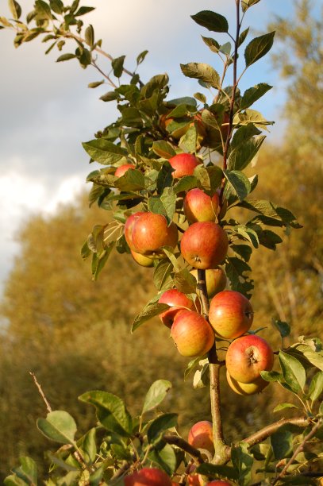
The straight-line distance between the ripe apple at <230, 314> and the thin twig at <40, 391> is 0.31 metres.
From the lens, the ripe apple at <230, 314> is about 1.27 metres away.
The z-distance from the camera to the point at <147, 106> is 1.46 metres.
